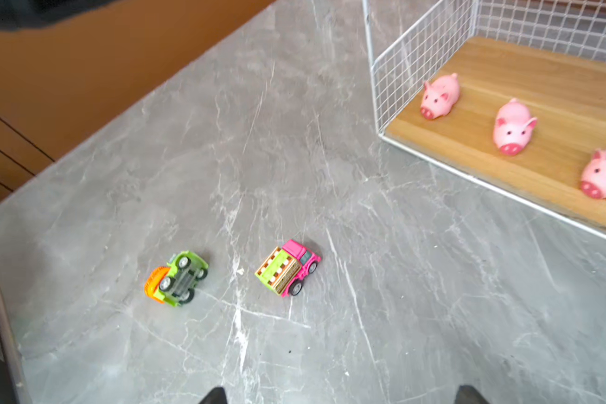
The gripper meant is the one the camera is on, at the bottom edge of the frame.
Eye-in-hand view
In which direction and by how much should the end effector translate sideways to align with the pink truck seen at (x=292, y=262)?
Options: 3.8cm to the right | 3.8cm to the left
Answer: 3.8cm to the left
Camera view: the green car seen at (x=171, y=283) left or right of the gripper?
Options: right | left
Answer: left
How far in front of the tool tip does the pink truck seen at (x=292, y=262) sit along the tool axis, ignoring sideways offset?
Options: 9.3cm | 15.6cm | 43.8cm | 26.1cm
Answer: 15.6cm
